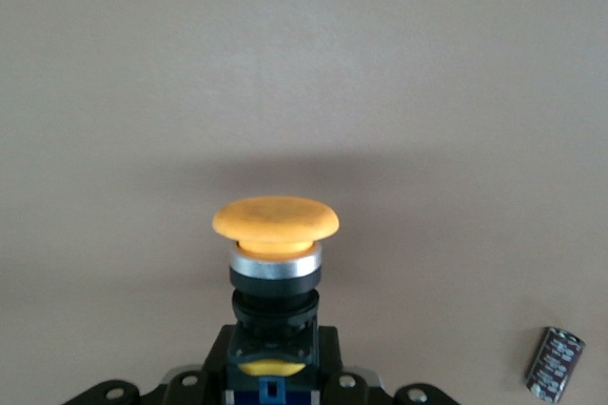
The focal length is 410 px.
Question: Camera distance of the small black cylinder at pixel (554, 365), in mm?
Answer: ~361 mm

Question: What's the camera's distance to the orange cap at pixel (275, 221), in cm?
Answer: ~14 cm

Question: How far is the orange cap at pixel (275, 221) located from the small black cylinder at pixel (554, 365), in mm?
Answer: ~352 mm

